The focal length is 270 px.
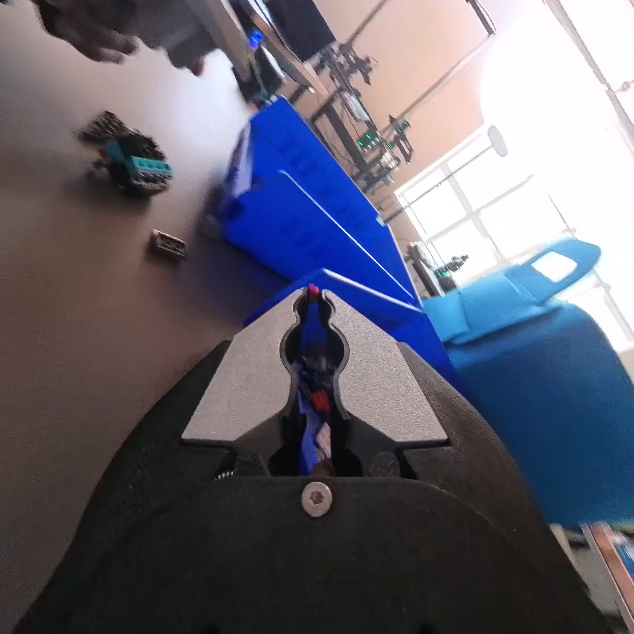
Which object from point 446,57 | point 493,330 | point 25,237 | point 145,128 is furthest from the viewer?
point 446,57

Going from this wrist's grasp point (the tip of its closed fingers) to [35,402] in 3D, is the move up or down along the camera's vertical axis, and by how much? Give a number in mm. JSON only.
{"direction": "down", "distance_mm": 56}

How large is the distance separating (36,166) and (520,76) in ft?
14.095

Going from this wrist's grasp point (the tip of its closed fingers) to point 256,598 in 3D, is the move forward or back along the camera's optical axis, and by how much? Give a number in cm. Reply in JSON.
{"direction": "back", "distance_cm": 11.4}

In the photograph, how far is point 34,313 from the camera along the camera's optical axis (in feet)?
0.464

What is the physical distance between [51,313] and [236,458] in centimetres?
15.7

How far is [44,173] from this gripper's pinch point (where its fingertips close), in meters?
0.199

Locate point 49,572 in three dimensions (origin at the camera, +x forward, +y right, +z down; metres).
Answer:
(0.108, -0.109, 0.104)

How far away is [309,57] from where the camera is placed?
127.9cm

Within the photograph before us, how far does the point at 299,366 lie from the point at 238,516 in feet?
0.766

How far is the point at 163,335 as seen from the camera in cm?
18.9

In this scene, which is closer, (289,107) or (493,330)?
(289,107)

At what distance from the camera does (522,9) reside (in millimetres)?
2662

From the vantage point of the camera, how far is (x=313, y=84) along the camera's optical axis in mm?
1487

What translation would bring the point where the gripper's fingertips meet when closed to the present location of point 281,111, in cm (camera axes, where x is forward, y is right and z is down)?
(20.2, -4.6, -26.0)

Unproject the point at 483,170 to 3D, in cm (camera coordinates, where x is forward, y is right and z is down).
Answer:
(324.5, 203.6, -178.2)

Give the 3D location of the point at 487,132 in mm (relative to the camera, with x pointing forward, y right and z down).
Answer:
(3105, 1995, -2153)

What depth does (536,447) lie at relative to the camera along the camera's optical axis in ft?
1.266

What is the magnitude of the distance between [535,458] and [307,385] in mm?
383

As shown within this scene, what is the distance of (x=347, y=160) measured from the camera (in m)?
3.257

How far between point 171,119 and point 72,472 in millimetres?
362

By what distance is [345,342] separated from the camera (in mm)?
97

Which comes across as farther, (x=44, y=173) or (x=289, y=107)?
(x=289, y=107)

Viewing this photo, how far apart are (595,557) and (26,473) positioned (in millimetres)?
1613

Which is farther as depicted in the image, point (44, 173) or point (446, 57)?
point (446, 57)

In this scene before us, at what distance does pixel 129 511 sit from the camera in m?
0.051

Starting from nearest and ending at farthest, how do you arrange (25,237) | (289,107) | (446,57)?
(25,237) → (289,107) → (446,57)
